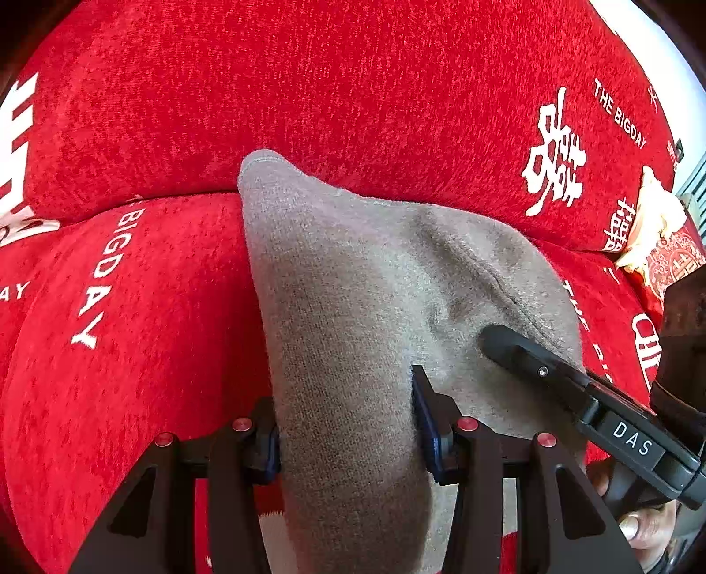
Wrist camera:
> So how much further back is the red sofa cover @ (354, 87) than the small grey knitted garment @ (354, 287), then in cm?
The depth gap between the small grey knitted garment @ (354, 287) and the farther red sofa cover @ (354, 87) is 7.1 cm.
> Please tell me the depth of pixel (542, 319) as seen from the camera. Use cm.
Pixel (542, 319) appears at a camera distance of 12.2 cm.
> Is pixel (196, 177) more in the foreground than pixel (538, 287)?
no
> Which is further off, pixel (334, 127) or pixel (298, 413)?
Between pixel (298, 413) and pixel (334, 127), the one that lies farther from the camera is pixel (334, 127).
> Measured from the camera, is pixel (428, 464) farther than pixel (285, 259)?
no
